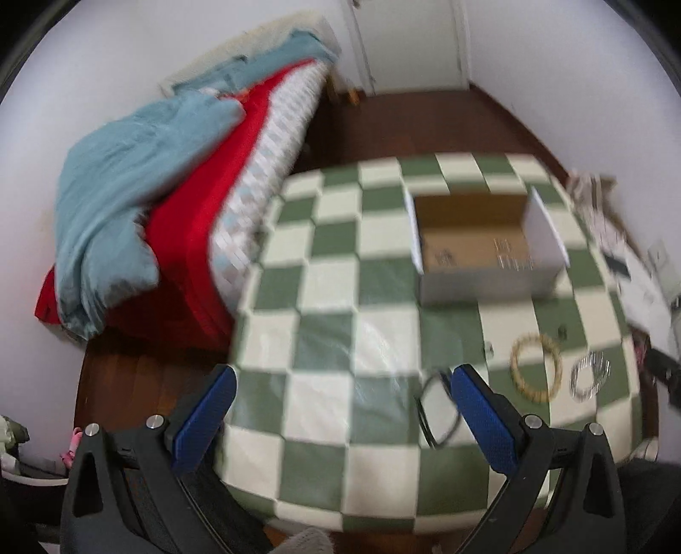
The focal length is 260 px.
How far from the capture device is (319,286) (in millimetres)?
348

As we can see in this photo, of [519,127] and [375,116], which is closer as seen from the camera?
[519,127]

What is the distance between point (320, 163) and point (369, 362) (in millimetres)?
1290

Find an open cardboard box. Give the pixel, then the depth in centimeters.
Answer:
(485,272), 23.0 centimeters

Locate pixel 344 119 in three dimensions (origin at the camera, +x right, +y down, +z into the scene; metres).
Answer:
(0.011, -1.206, 1.578)

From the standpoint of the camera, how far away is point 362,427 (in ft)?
0.803

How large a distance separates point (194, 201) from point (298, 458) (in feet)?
1.689

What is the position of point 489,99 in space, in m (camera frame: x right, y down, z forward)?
(1.113, -1.436, 1.355)

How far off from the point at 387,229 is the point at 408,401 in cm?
23.6

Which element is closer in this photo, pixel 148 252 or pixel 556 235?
pixel 556 235

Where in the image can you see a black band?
(438, 408)

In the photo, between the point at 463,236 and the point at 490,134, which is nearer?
the point at 463,236

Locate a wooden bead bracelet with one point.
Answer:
[536,371]

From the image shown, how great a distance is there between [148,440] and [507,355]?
308mm

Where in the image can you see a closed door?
(409, 38)

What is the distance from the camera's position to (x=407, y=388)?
255mm

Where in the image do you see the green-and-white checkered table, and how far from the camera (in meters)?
[341, 340], 0.301 meters

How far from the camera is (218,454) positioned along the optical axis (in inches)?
9.98

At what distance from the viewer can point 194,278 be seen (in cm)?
42.3

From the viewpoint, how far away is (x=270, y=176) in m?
0.552

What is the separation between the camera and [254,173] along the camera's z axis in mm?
540

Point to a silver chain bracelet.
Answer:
(589, 376)

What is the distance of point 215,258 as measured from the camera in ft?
1.367
